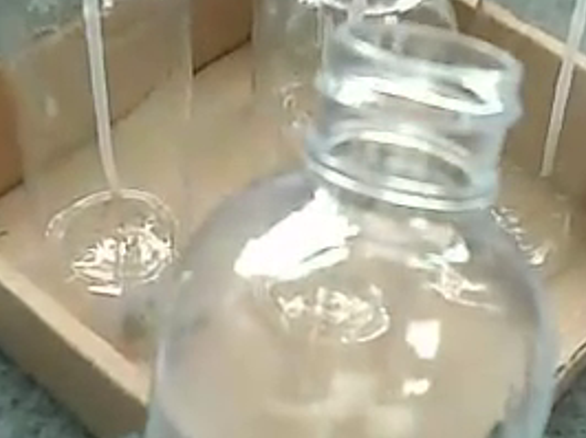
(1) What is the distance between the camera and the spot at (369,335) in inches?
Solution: 3.9
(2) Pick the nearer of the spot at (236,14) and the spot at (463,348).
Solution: spot at (463,348)
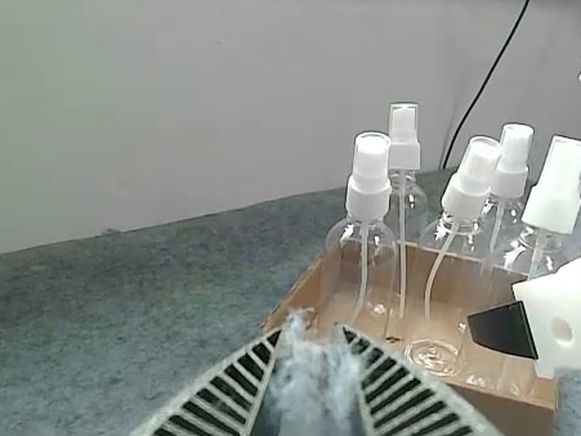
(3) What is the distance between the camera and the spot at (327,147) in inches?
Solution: 25.6
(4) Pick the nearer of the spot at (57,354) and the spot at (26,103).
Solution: spot at (57,354)
